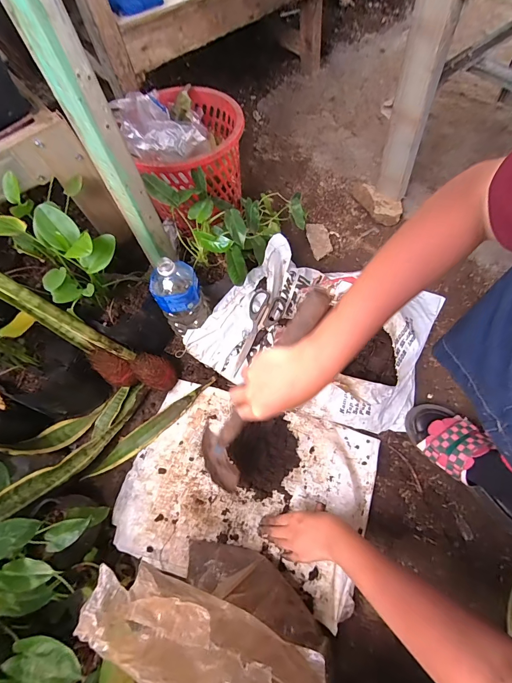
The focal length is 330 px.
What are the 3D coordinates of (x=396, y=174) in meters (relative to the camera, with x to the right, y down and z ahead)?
(0.366, -0.426, 0.822)

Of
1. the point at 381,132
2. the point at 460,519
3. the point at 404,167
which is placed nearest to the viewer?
the point at 460,519

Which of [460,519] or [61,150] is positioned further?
[61,150]

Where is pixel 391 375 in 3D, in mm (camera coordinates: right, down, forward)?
(282, 70, 660)

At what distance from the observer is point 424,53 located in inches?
23.84

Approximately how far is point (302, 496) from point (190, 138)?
713mm

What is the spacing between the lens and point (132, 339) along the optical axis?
675 millimetres

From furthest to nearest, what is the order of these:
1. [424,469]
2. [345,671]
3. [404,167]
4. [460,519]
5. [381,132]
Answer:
1. [381,132]
2. [404,167]
3. [424,469]
4. [460,519]
5. [345,671]

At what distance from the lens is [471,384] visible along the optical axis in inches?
18.23

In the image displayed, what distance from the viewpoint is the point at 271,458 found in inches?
24.83

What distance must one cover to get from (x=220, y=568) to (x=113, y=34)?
1109 millimetres

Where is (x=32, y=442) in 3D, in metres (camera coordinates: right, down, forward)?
(-0.422, 0.194, 0.673)

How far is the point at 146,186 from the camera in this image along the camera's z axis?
581 mm

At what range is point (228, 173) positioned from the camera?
759 mm

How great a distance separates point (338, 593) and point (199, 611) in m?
0.233

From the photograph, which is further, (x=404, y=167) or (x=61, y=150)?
(x=404, y=167)

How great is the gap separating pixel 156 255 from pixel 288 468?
489mm

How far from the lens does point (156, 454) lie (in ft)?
2.220

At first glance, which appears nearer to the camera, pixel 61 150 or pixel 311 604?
pixel 311 604

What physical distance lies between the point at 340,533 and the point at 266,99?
4.540 ft

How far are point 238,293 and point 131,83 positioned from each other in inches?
24.70

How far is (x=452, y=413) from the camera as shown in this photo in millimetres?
645

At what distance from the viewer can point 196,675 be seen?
35.4cm
